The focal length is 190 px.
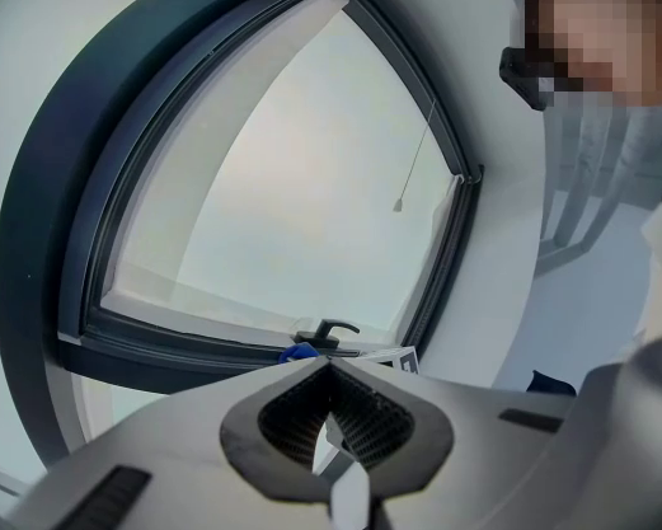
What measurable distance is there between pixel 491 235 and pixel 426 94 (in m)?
0.522

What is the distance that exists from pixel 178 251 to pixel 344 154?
1.138ft

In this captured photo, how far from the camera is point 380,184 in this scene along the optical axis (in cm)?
43.7

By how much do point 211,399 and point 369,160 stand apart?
0.466 meters

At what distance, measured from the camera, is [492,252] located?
0.567 m

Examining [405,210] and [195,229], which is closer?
[195,229]

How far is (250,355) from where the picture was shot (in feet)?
0.909

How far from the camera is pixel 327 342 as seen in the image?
1.338ft

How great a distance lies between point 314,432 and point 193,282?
271 millimetres

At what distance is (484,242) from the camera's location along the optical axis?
59.7cm

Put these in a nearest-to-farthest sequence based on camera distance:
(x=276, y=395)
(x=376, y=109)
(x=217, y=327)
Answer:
(x=276, y=395), (x=217, y=327), (x=376, y=109)

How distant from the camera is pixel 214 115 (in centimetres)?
20.8

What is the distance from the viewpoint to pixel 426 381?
7.6 centimetres

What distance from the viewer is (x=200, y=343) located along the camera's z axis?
225 mm

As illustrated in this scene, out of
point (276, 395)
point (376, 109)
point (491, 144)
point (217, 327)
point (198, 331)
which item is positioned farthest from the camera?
point (491, 144)

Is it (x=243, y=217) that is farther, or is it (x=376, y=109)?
(x=376, y=109)

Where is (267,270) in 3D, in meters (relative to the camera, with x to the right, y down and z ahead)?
(-0.111, 0.009, 0.327)

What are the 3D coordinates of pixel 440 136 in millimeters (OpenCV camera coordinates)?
(363, -422, 514)

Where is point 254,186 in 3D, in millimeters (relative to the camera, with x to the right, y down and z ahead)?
(-120, -124, 278)

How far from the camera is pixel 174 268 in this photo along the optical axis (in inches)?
9.23

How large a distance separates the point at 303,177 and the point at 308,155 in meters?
0.042

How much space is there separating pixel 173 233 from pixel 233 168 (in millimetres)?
129

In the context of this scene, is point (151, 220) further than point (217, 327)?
No
